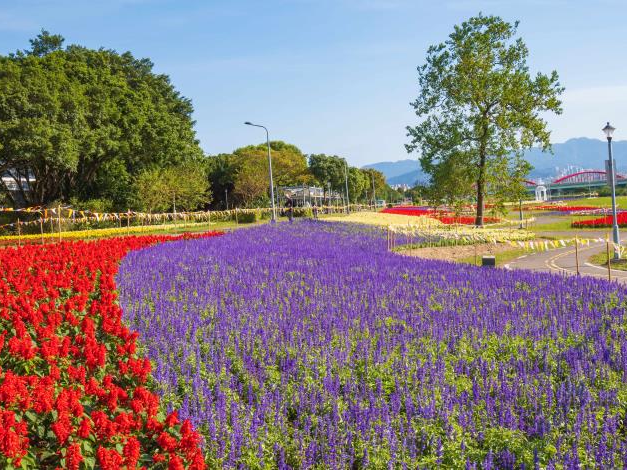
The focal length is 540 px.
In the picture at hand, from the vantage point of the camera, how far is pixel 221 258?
17004mm

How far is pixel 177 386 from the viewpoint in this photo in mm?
6042

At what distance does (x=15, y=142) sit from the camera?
3375 centimetres

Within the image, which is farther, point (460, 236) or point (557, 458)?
point (460, 236)

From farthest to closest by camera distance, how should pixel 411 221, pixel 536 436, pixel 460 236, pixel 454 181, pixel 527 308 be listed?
pixel 411 221
pixel 454 181
pixel 460 236
pixel 527 308
pixel 536 436

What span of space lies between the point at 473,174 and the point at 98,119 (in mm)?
28343

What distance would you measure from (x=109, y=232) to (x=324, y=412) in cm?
3709

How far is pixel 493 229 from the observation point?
3201 cm

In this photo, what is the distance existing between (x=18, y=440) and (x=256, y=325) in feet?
15.7

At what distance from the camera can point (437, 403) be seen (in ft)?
17.7

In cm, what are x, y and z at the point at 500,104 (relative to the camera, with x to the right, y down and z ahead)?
(1143, -797, 3249)

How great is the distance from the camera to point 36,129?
34.5 metres

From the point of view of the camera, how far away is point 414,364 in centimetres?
666

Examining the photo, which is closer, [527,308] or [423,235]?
[527,308]

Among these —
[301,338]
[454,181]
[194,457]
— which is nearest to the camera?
[194,457]

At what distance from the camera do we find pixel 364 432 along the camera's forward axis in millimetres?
4935

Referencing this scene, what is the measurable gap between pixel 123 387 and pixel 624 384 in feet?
18.4

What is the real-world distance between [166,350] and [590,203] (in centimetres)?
7667

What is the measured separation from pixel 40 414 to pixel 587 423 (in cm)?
504

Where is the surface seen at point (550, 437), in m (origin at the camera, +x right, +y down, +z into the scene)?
(2.14, 1.83, 4.78)

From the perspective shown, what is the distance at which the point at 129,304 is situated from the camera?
10038mm

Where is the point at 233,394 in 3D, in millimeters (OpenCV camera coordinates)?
(-860, 1718, 5802)

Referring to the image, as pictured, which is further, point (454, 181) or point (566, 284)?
point (454, 181)
